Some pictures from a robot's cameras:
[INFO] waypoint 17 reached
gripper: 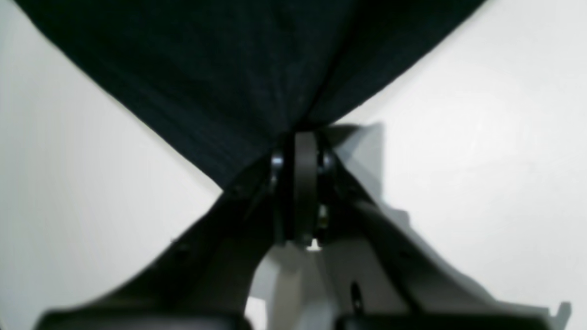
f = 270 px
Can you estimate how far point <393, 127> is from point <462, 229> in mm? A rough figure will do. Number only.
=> 59
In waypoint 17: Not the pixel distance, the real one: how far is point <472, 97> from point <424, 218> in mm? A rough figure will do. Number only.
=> 61
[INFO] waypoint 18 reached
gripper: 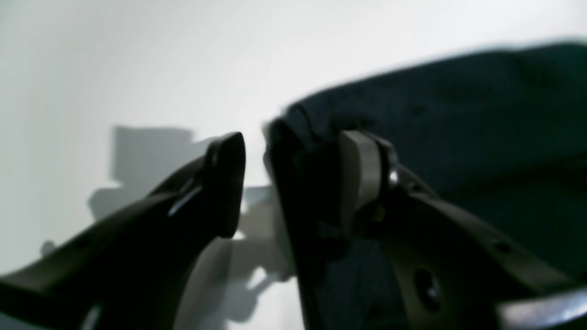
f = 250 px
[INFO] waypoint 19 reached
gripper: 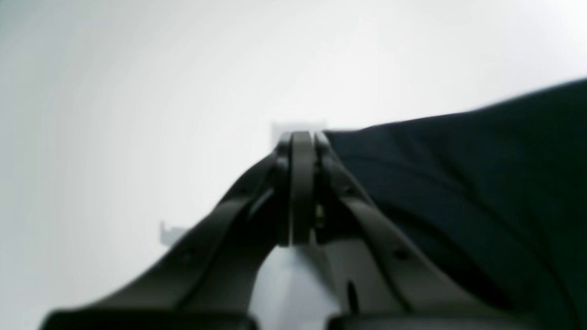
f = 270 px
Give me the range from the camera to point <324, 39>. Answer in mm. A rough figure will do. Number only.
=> 229
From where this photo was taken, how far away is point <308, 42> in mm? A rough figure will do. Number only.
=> 231
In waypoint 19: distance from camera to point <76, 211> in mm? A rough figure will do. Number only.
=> 220
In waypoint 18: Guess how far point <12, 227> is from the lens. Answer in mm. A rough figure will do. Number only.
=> 153
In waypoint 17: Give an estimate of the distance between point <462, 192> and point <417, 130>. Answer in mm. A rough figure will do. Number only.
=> 36
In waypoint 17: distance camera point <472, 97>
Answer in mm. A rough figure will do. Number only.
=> 119
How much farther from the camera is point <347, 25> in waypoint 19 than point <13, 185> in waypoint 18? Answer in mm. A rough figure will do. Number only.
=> 74
